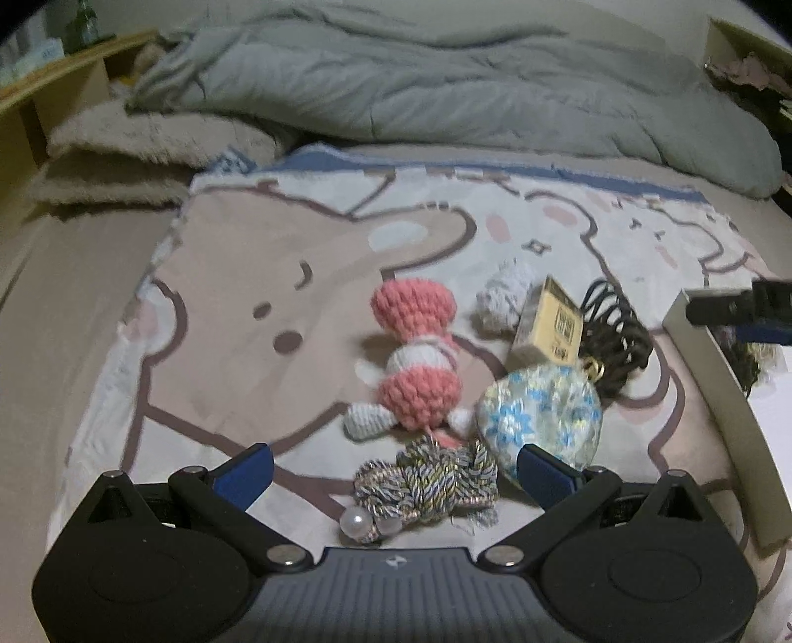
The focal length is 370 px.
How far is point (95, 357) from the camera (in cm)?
28.9
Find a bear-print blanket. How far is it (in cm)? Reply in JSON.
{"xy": [251, 336], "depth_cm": 30.2}
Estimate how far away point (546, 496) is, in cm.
10.9
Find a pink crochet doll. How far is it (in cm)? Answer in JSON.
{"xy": [419, 393], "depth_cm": 23.1}
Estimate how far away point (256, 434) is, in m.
0.249
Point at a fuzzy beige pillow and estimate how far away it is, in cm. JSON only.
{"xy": [182, 139], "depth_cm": 40.8}
